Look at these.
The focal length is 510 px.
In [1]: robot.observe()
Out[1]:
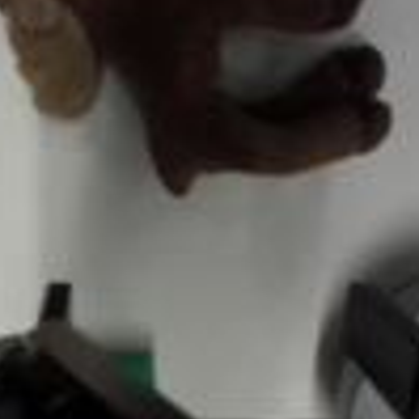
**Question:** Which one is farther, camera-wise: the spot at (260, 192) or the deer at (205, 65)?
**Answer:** the spot at (260, 192)

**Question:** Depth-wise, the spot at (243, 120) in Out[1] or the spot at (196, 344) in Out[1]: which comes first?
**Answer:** the spot at (243, 120) in Out[1]

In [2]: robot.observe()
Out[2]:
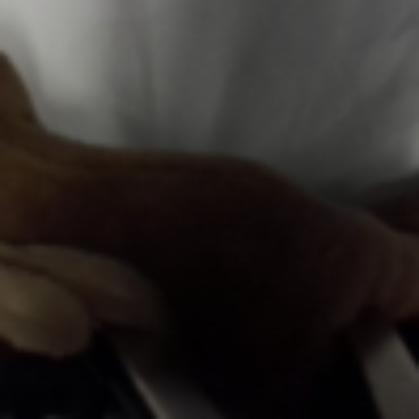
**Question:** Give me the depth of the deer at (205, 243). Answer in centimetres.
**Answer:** 10.7 centimeters

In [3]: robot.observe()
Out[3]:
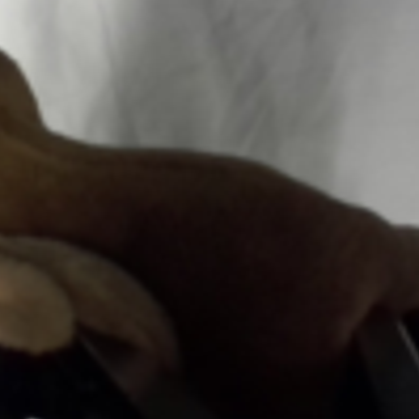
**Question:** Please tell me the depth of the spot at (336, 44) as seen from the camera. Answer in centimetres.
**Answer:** 31.7 centimeters

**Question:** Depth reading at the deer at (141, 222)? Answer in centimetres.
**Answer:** 11.0 centimeters

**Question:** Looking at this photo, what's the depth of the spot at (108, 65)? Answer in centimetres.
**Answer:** 29.5 centimeters

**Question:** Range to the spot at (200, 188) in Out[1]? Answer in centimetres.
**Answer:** 30.5 centimeters

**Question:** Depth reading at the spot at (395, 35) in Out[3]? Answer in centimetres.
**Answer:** 32.3 centimeters

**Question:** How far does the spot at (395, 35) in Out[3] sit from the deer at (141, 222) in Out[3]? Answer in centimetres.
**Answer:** 26.4 centimeters

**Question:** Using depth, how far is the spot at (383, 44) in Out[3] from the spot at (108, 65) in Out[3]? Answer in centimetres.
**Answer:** 15.8 centimeters

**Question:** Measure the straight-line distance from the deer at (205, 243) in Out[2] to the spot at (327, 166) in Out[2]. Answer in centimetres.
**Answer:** 7.0 centimeters

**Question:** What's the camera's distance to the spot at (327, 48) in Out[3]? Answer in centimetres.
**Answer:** 31.6 centimeters

